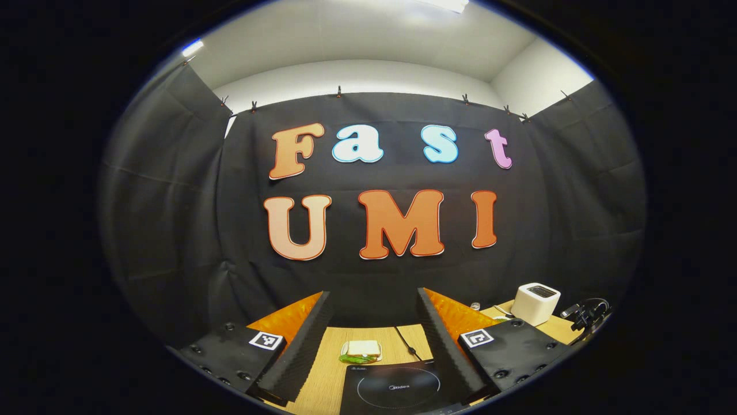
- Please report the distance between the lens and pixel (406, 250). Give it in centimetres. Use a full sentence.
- Along the camera's viewing axis, pixel (406, 250) is 69.1 cm out.
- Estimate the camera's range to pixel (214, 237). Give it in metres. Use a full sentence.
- Pixel (214, 237) is at a depth of 0.625 m.
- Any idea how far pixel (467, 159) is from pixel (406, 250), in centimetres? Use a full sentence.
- Going straight from pixel (467, 159) to pixel (406, 250) covers 54.1 cm.
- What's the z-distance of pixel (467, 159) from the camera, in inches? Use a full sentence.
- The range from the camera to pixel (467, 159) is 29.0 in.
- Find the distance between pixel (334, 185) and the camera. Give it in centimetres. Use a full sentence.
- The depth of pixel (334, 185) is 71.1 cm.
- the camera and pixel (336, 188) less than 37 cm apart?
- no
